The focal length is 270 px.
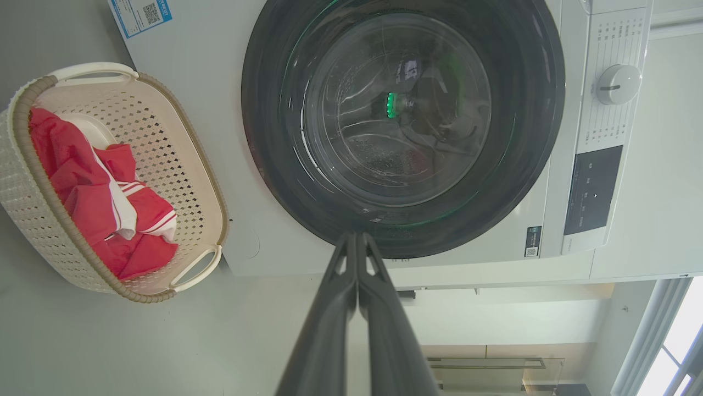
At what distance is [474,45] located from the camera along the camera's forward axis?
1.172 ft

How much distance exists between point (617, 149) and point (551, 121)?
0.560 feet

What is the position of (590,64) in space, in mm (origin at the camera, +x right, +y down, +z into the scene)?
(327, -202, 355)

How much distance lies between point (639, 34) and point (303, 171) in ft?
1.667

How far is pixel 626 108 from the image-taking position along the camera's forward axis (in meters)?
0.379

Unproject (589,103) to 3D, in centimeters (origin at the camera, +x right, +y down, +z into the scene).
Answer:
(34.2, -15.6, 37.7)

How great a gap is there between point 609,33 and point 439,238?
14.13 inches

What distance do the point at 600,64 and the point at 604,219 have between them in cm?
26.5

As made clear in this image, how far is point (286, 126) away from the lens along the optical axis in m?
0.419

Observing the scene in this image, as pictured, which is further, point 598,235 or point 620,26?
point 598,235

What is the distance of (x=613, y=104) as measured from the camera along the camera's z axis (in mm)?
375

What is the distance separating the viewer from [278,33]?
0.359m

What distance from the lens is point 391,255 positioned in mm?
464

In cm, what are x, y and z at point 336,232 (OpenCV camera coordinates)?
(-2.8, 3.9, 47.0)

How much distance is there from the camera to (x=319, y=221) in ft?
1.529

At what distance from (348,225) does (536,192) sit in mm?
319

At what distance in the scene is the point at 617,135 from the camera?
1.298ft

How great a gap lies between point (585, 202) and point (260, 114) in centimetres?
55.3

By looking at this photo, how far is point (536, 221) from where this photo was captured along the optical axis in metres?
0.463
